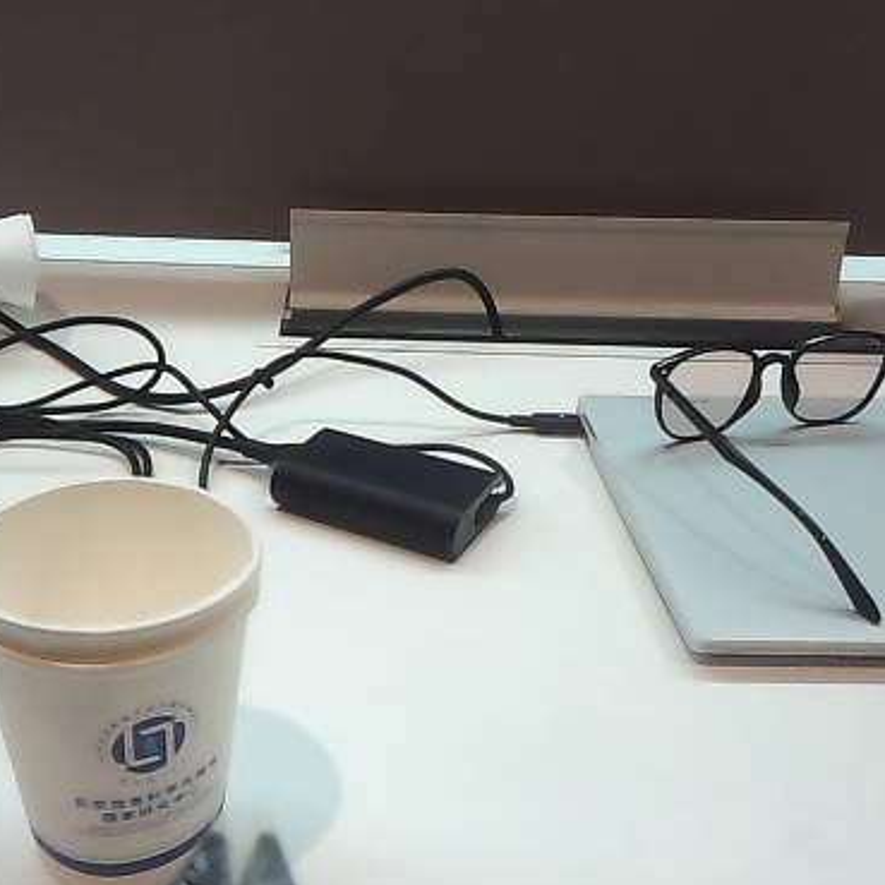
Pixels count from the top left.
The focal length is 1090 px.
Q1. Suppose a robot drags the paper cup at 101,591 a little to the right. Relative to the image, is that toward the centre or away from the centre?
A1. toward the centre

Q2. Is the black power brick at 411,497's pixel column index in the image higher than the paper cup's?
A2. yes

